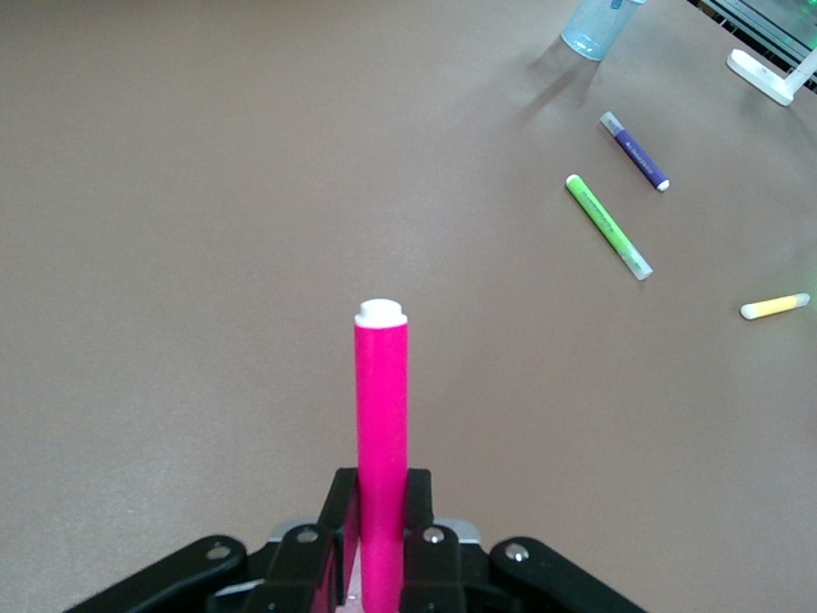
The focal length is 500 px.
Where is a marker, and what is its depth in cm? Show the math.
Pixel: (381, 422)
Edges: (358, 455), (407, 455)
Size in pixels = 407 − 358 = 49 px
Actual size ≈ 1.4 cm
Distance = focal length × actual size / size in pixels = 500 × 1.4 / 49 = 14.3 cm
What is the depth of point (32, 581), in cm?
18.7
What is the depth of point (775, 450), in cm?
38.7
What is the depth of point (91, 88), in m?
0.33
